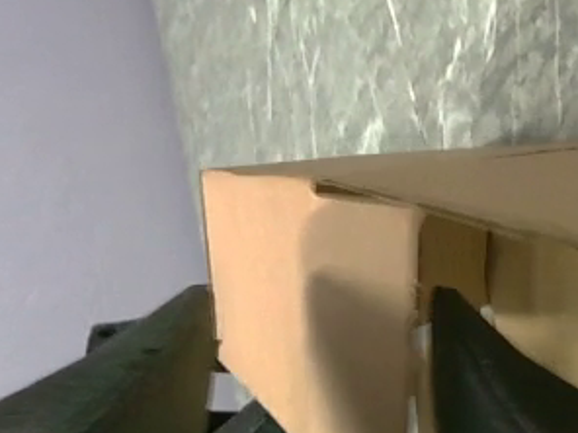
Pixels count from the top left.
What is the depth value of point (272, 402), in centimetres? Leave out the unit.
18.6
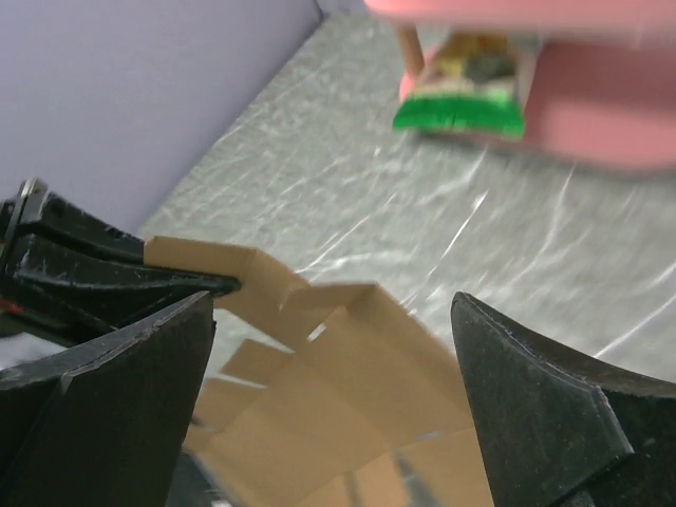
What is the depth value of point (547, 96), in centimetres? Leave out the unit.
50.8
